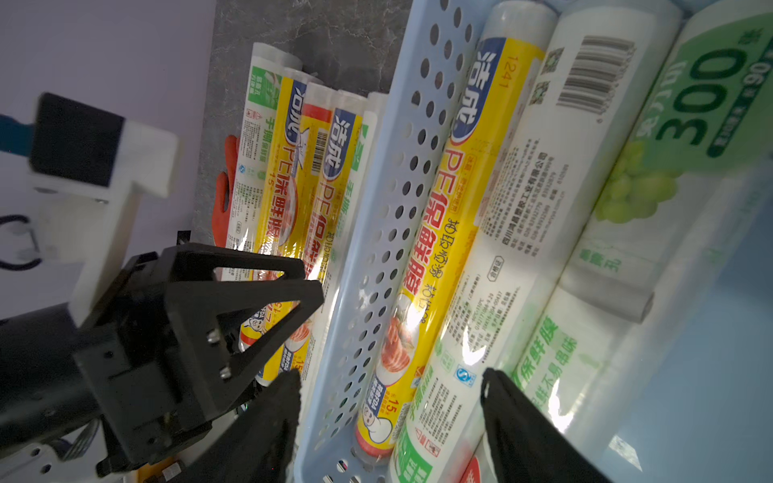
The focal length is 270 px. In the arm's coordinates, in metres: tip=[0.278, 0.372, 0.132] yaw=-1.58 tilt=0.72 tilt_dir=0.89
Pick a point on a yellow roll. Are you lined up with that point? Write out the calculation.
Yellow roll: at (422, 267)
Spot straight below the gripper: (471, 327)
Error right in the image: about -0.033 m
Error up in the image: about 0.029 m
Image right, in the arm's axes = (cos(yaw), sin(yaw)) = (cos(-1.58), sin(-1.58)) = (-0.009, -1.000)
Image up, in the arm's axes = (-sin(yaw), cos(yaw)) = (1.000, -0.009)
Move = error right * image right + error up * image up = -0.033 * (-0.009, -1.000) + 0.029 * (1.000, -0.009) = (0.029, 0.033) m
Target = tip + move = (0.278, 0.372) + (0.029, 0.033) = (0.307, 0.405) m
Length of the move = sqrt(0.029^2 + 0.033^2) = 0.044 m
Lined up (within 0.02 m)? 0.044 >= 0.02, so no
